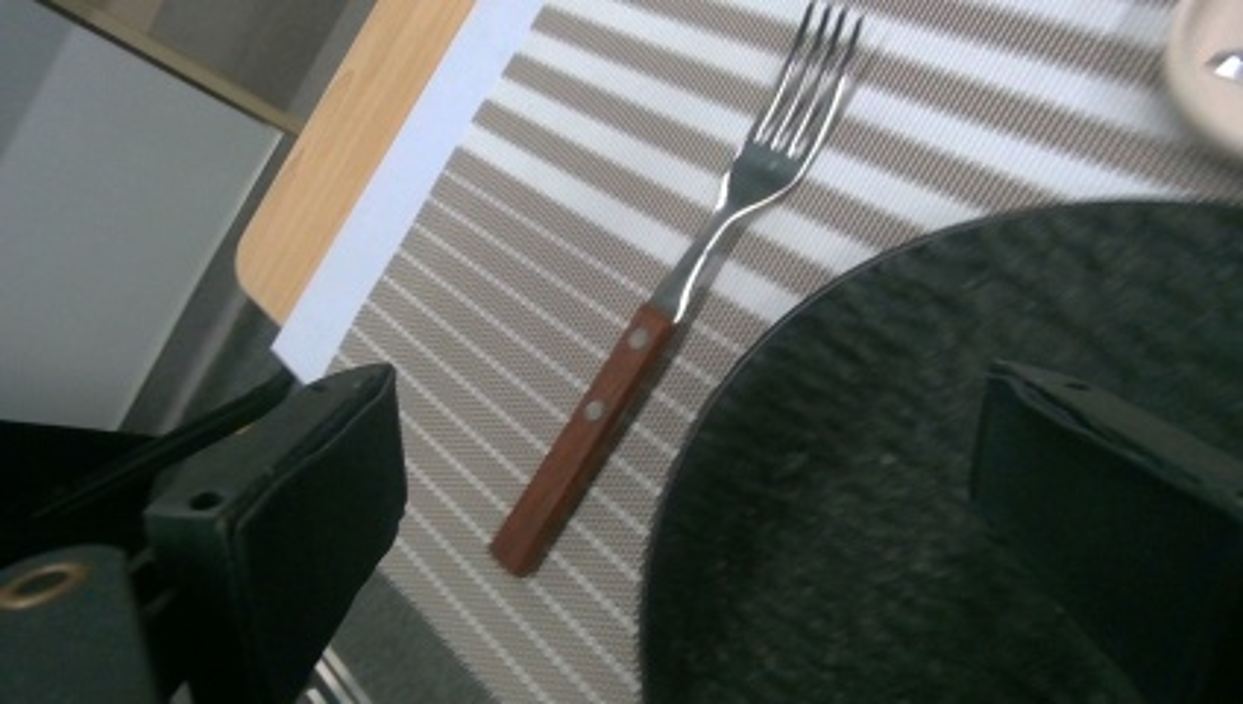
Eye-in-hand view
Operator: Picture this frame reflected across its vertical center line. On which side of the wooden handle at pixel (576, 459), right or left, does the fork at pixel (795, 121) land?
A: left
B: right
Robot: A
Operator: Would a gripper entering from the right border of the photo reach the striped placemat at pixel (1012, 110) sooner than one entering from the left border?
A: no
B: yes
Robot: B
